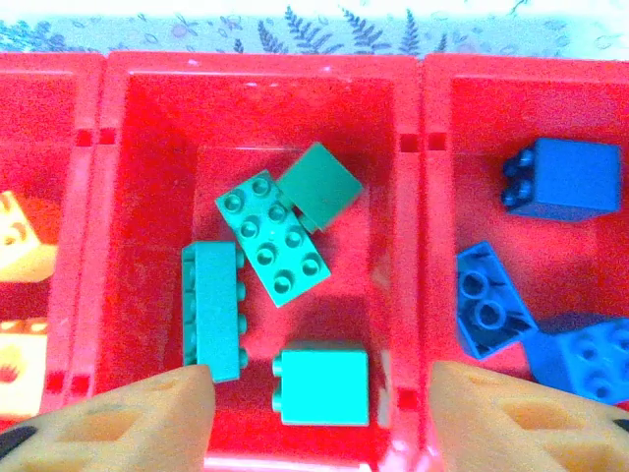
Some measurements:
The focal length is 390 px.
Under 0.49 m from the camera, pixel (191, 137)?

Yes

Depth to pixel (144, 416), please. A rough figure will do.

Roughly 0.07 m

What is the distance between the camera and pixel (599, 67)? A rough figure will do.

Roughly 0.14 m

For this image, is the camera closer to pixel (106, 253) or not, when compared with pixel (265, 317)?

Yes

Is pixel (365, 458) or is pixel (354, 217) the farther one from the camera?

Pixel (354, 217)

